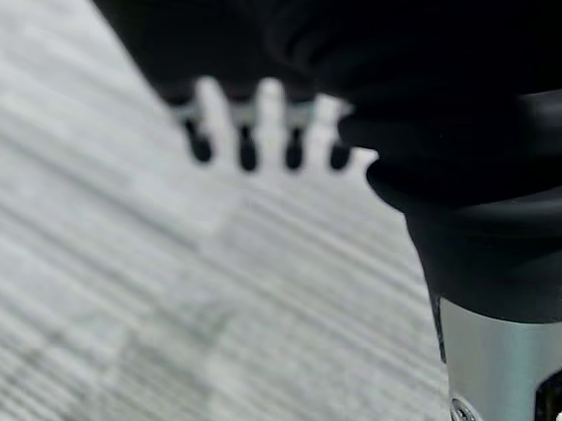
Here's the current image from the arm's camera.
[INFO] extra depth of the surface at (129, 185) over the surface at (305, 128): 22.0 centimeters
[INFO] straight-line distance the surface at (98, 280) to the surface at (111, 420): 13.2 centimeters
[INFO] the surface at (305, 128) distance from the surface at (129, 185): 30.5 centimeters
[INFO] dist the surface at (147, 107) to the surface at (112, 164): 14.4 centimeters
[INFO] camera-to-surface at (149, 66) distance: 10.6 centimeters
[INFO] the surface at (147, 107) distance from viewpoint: 52.1 centimeters
